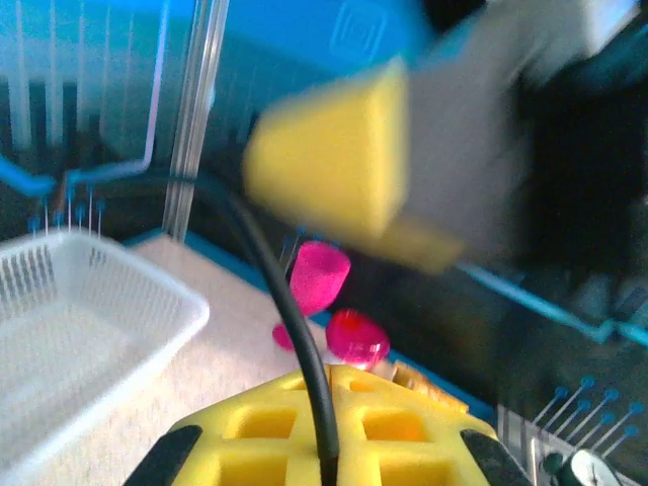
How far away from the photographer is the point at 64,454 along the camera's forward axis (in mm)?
411

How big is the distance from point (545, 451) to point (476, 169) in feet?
2.339

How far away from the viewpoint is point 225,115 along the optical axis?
2.385 ft

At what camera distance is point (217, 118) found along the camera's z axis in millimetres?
736

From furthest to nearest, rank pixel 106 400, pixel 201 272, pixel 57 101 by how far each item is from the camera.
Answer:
pixel 201 272
pixel 57 101
pixel 106 400

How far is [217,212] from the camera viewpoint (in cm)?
81.6

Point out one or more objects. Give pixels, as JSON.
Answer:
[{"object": "black cable", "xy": [289, 304]}]

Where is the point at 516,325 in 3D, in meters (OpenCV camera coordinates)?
(0.309, 0.133, 0.627)

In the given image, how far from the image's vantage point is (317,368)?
0.209ft

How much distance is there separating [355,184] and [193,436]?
59mm

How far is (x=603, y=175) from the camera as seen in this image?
0.312 feet

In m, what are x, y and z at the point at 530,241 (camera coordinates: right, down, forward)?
(0.057, 0.000, 0.109)

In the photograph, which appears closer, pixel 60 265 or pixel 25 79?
pixel 25 79

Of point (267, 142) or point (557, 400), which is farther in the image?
point (557, 400)

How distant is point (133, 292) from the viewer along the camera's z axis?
0.548 m

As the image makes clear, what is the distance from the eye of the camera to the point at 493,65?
0.096 metres

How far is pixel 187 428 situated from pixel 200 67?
0.729 m

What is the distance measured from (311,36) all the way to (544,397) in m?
0.695
